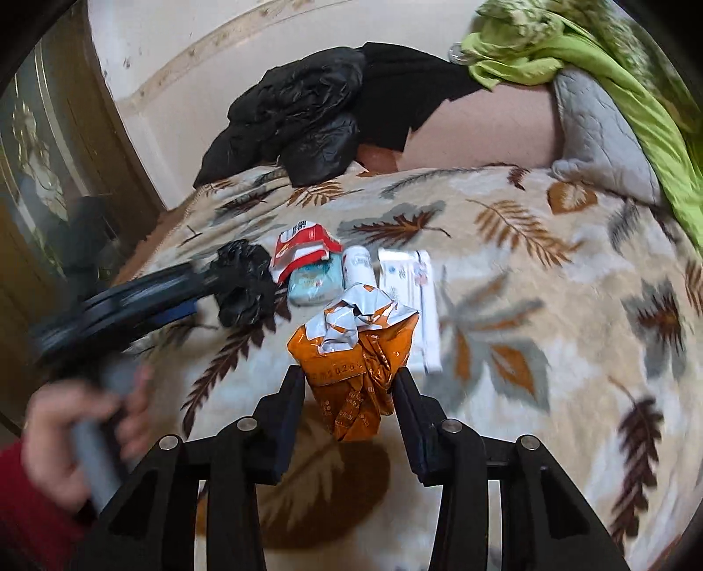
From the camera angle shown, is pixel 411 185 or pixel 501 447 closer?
pixel 501 447

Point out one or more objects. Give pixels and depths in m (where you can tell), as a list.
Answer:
- black bag [244, 281]: 0.222 m
- wooden door [52, 175]
- red sleeve [33, 505]
- flat white box [417, 298]: 0.226 m
- grey pillow [602, 131]
- green cloth [615, 74]

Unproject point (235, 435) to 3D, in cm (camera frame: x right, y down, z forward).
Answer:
(-3.4, 4.1, 7.1)

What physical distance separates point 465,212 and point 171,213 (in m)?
0.71

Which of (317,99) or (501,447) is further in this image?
(317,99)

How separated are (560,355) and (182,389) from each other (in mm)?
346

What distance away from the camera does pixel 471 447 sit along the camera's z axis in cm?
6.1

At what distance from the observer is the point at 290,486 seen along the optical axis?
15.0cm

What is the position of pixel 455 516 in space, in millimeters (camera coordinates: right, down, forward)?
(23, 45, 40)

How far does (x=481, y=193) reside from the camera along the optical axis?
357 millimetres

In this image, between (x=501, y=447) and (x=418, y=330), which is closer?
(x=501, y=447)

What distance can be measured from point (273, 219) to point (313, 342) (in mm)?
357

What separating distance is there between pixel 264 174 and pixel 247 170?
72 millimetres

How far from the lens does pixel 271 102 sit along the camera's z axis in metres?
0.47

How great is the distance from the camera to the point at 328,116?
1.467 ft

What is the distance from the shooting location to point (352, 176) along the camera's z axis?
1.614ft

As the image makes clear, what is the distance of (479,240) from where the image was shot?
0.28 metres

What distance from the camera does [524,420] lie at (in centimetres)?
14.3
